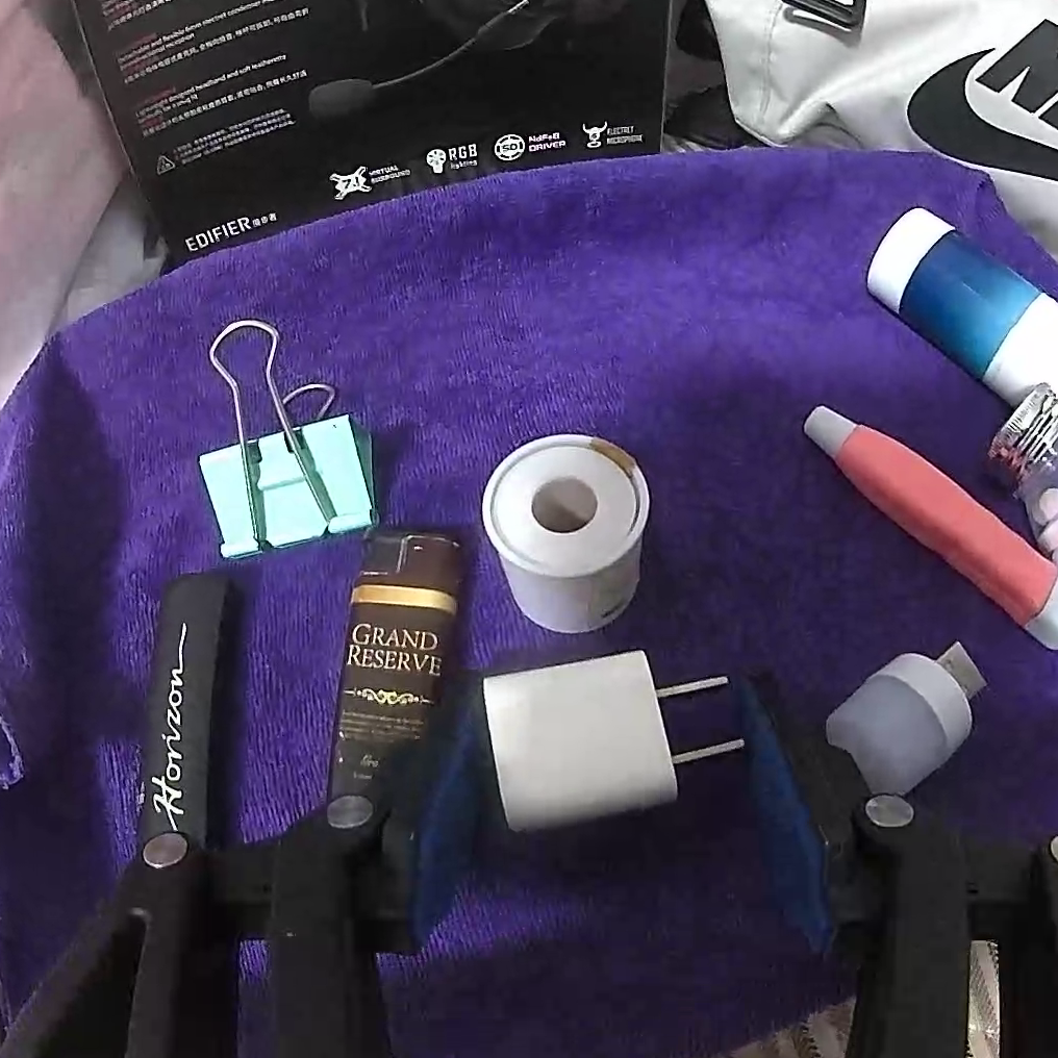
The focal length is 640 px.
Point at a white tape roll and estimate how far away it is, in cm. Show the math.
Pixel: (564, 534)
Endpoints: (482, 522), (642, 543)
Size in pixels = √((642 - 482)² + (543 - 522)²) = 161 px
Real size ≈ 2.9 cm
Depth = focal length · real size / size in pixels = 640 · 2.9 / 161 = 11.5 cm
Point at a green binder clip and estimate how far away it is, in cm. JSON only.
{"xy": [285, 479], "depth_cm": 13.4}
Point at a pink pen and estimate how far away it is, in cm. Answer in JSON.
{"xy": [931, 521], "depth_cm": 13.8}
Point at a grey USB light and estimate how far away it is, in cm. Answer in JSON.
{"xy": [906, 720], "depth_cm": 10.4}
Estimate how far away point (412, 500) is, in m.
0.147
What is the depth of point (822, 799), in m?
0.079
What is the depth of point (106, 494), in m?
0.139
